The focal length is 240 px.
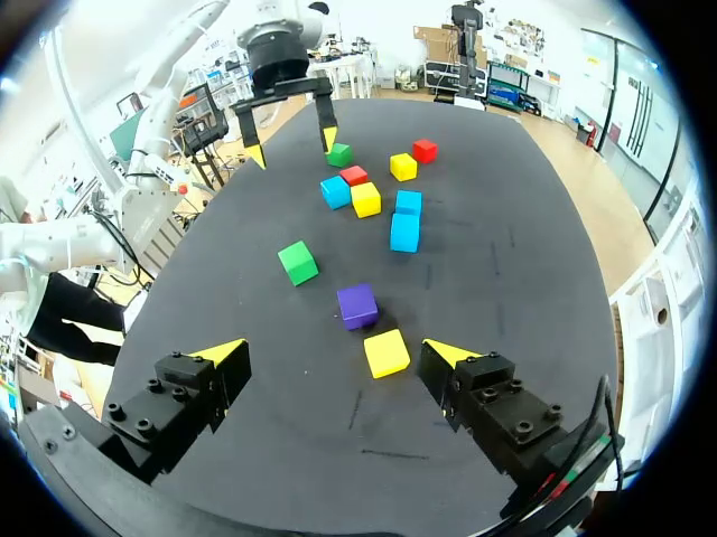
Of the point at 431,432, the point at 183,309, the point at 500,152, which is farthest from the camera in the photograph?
the point at 500,152

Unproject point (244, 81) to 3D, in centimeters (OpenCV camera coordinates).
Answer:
(-171.6, -313.4, 296.1)

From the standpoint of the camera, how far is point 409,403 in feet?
0.554

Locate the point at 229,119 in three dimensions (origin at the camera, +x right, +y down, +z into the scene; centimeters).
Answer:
(-163.1, -202.6, 264.6)

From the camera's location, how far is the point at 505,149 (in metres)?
0.381

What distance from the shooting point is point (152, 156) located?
0.419 meters

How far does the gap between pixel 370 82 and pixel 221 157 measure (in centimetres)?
243.8

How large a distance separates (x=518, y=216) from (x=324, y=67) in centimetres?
243.7

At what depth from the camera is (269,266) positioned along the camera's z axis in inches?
10.79

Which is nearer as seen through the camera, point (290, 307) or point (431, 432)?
point (431, 432)

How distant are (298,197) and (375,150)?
178 millimetres

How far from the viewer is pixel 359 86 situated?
8.198ft

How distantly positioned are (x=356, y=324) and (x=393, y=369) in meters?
0.055

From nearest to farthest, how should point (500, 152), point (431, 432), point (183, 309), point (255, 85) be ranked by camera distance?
point (431, 432), point (255, 85), point (183, 309), point (500, 152)

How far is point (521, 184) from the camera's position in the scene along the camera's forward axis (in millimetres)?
311

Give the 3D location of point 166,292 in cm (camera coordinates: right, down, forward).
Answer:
(-25.9, 4.6, 27.3)

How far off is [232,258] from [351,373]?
0.210 meters

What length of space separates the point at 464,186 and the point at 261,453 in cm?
42.3

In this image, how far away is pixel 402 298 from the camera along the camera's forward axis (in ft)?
0.751

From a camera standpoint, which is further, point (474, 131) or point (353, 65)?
point (353, 65)

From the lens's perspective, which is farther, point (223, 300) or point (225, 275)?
point (225, 275)

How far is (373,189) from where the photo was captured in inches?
11.29

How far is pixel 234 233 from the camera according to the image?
32.0 centimetres
